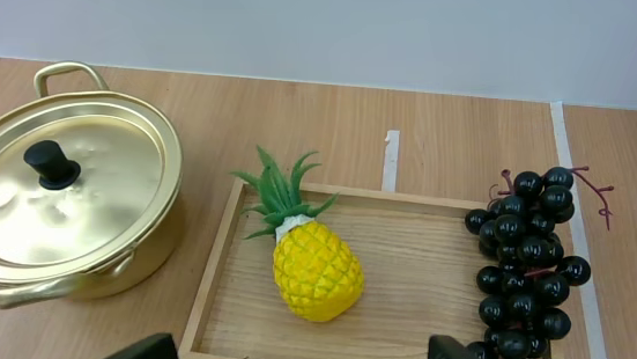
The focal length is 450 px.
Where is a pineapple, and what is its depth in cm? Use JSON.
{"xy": [318, 275], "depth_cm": 29.1}
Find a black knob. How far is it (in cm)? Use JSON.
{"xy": [45, 158], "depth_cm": 29.5}
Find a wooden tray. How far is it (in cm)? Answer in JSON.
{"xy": [417, 254], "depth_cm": 36.2}
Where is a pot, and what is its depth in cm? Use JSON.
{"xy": [81, 213], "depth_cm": 30.4}
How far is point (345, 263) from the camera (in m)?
0.30
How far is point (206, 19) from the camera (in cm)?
42.6
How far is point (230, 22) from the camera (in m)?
0.42
